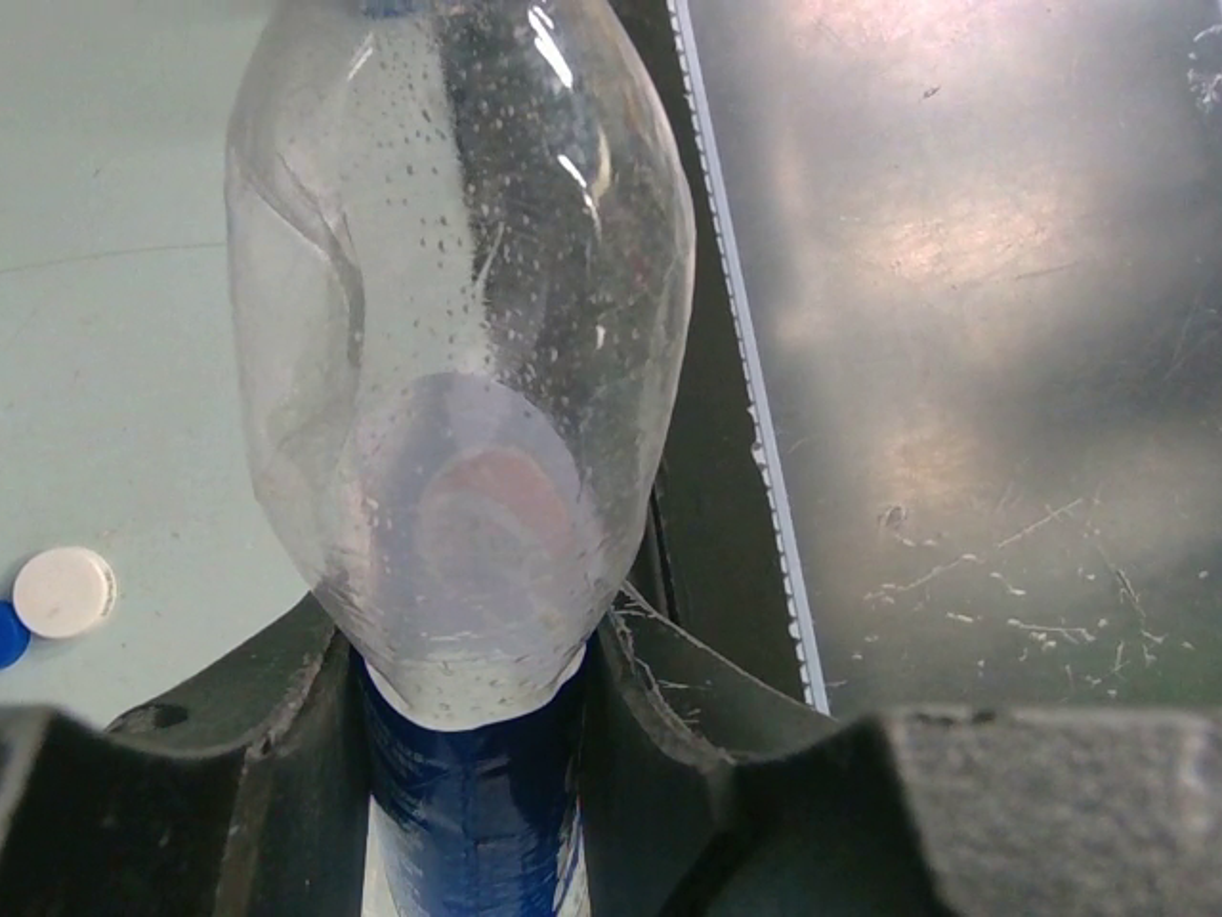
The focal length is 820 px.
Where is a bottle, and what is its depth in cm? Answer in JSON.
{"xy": [457, 195], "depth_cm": 7.4}
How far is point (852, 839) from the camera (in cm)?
3.8
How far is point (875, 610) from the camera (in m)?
0.41
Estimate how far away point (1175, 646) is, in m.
0.43
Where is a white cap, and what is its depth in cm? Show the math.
Position in the image: (63, 593)
Endpoints: (14, 592), (115, 592)
Size in pixels = 115 - 14 = 101 px
Actual size ≈ 4.2 cm
Distance from the camera = focal length · actual size / size in pixels = 820 · 4.2 / 101 = 34.1 cm
